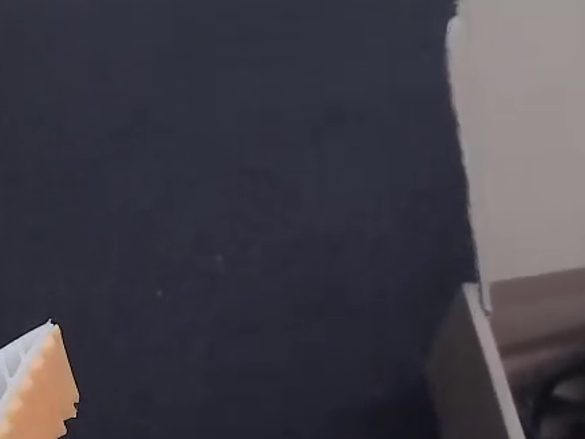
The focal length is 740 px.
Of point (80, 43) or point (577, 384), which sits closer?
point (577, 384)

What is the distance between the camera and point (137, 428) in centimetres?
33.2

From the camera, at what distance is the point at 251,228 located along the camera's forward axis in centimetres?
40.0

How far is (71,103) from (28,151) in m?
0.045

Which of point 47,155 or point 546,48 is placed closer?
point 546,48

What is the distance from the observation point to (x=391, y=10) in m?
0.513

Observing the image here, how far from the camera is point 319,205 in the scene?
1.347ft

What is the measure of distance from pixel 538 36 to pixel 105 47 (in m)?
0.310

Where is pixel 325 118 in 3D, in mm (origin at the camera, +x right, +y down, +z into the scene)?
(20, -62, 448)

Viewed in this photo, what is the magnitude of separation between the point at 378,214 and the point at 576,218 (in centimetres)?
14.0

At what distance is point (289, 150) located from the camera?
432 mm

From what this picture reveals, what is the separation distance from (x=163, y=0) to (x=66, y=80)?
0.101 meters

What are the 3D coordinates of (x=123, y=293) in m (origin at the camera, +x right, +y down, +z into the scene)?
(-0.088, 0.038, 0.374)

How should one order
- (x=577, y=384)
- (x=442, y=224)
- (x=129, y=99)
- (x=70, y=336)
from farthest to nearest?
(x=129, y=99)
(x=442, y=224)
(x=70, y=336)
(x=577, y=384)

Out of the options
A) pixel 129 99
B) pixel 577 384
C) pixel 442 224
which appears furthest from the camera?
pixel 129 99

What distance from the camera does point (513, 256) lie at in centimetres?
28.4

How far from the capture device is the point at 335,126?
44.5cm

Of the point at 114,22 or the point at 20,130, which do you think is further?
the point at 114,22

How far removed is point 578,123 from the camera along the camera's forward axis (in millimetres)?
281

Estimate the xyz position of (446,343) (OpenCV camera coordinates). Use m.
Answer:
(0.066, 0.054, 0.312)

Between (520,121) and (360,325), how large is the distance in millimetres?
141

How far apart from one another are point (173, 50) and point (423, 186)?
19.2 cm

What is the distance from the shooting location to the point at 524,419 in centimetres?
34.0
